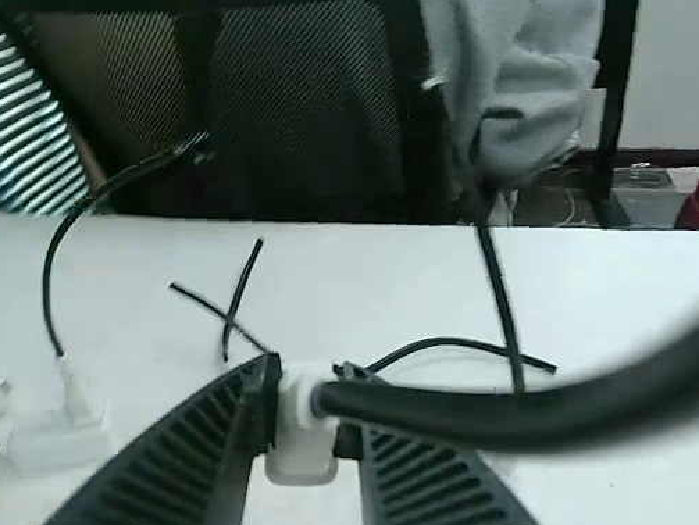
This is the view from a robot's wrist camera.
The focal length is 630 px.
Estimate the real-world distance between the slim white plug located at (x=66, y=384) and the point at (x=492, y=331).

Approximately 223 millimetres.

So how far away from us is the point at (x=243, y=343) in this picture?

Depth: 361 millimetres.

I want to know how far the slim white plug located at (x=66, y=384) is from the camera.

The slim white plug located at (x=66, y=384) sits about 290 millimetres away.

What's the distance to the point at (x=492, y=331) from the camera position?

355 millimetres, roughly.

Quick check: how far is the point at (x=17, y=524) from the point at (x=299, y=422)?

It's about 226 millimetres.

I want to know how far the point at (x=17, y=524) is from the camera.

273 millimetres.

